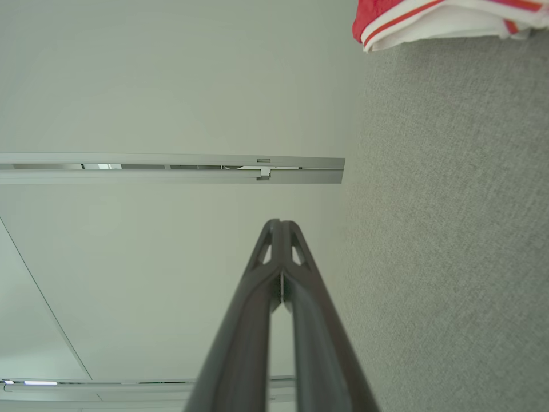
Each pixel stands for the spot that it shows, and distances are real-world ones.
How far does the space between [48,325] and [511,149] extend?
1.255 m

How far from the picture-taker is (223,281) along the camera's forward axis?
0.840 meters

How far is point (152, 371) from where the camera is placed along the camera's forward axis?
1.050 metres

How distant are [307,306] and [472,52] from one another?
0.186 m

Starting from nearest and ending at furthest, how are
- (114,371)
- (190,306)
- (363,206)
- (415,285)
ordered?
(415,285) → (363,206) → (190,306) → (114,371)

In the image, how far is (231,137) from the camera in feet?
2.117

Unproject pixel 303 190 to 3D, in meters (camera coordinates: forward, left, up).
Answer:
(0.706, -0.074, 0.037)

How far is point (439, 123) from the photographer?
19.5 cm

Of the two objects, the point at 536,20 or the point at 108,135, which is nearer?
the point at 536,20

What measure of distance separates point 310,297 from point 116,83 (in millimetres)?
675

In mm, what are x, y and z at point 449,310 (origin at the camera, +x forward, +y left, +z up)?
(186, -116, -70)

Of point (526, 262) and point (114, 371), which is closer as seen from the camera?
point (526, 262)

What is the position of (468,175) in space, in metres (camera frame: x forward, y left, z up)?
(0.169, -0.118, 0.018)

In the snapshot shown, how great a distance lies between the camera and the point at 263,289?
0.076 metres

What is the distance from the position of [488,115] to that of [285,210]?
1.925 feet

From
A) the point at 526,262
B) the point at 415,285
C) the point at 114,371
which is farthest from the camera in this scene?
the point at 114,371

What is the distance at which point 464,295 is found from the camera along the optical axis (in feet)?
0.567

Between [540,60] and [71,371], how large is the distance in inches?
57.67

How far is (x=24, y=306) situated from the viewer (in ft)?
2.886

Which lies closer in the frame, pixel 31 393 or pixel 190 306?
pixel 190 306

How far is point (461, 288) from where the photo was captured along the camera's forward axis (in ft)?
0.573

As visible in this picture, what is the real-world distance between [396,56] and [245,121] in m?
0.417

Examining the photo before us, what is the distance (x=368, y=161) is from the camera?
31.1 centimetres
